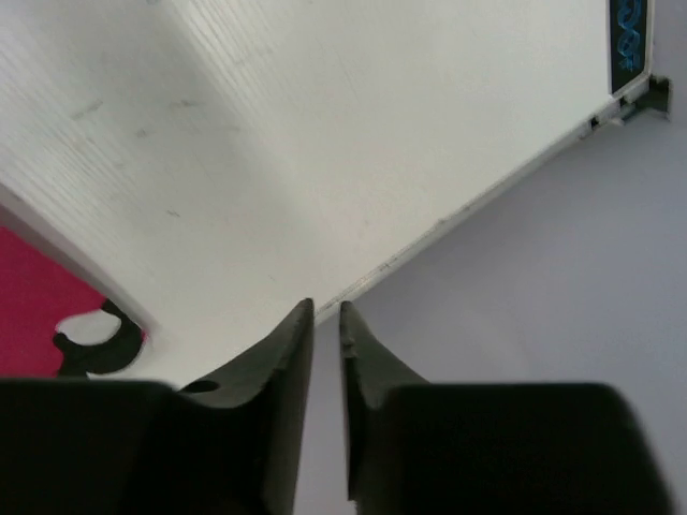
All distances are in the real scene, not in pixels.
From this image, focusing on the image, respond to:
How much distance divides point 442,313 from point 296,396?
0.231 meters

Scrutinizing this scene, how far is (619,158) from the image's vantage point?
1.115 ft

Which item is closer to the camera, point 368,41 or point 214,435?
point 214,435

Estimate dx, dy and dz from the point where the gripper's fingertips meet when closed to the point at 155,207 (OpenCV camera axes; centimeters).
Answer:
(-9.6, -4.7, 7.7)

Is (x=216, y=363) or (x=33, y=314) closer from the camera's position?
(x=33, y=314)

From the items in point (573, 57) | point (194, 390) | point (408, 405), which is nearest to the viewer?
point (408, 405)

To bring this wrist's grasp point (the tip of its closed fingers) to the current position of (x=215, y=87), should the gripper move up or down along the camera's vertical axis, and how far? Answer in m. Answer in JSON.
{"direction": "up", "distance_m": 0.104}

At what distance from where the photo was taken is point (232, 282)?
0.886 feet

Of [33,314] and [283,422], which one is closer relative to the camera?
[283,422]

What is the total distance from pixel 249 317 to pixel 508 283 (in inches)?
7.47

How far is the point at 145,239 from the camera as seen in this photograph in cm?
23.3

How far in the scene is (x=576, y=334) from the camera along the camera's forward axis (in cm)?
26.7

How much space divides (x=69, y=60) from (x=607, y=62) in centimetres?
33.0

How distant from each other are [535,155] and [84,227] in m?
0.301

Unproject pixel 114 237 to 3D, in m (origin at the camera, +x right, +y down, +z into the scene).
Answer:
(-0.124, -0.014, 0.226)

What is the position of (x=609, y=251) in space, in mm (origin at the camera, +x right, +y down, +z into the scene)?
(187, -9, 294)

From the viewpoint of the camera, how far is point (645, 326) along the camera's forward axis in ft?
0.828

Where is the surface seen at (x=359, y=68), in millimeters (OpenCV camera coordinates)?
(8, -107, 228)

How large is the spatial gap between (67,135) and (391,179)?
0.179m

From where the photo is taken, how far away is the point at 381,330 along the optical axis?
33.0cm

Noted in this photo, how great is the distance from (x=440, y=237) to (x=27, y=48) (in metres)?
0.265

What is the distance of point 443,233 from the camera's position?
12.76 inches

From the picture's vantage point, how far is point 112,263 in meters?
0.233

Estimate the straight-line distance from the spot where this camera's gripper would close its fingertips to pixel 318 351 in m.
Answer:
0.197

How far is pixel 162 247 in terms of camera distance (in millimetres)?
239

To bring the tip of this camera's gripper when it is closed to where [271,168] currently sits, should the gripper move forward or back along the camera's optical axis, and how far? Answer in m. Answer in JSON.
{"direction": "forward", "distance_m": 0.090}

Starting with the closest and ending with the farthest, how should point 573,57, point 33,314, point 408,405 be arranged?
1. point 408,405
2. point 33,314
3. point 573,57
